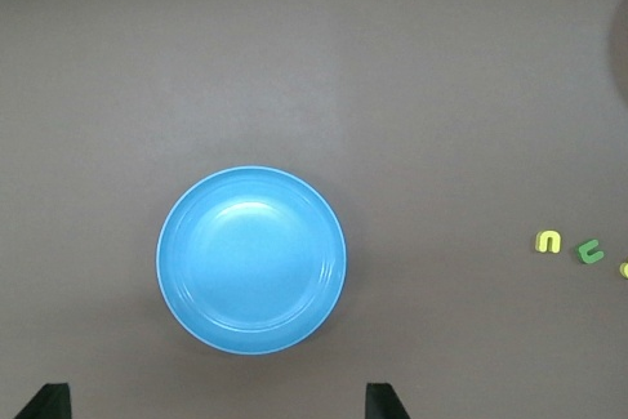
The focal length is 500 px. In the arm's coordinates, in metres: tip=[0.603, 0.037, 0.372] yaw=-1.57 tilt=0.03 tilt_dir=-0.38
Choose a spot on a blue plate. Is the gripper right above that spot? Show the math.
Blue plate: at (252, 244)
Going straight down, the gripper lands at: (239, 241)
Error right in the picture: about 0.014 m
Error up in the picture: about -0.003 m
Picture right, in the arm's axes = (cos(yaw), sin(yaw)) = (cos(-1.57), sin(-1.57)) = (0.001, -1.000)
Picture up, in the arm's axes = (-sin(yaw), cos(yaw)) = (1.000, 0.001)
Move = error right * picture right + error up * picture up = 0.014 * (0.001, -1.000) + (-0.003) * (1.000, 0.001) = (-0.003, -0.014) m
Target = tip + move = (0.603, 0.037) + (-0.003, -0.014) = (0.600, 0.023) m
Length of the move = sqrt((-0.003)^2 + (-0.014)^2) = 0.014 m
Lined up (within 0.02 m)? 0.014 < 0.02, so yes
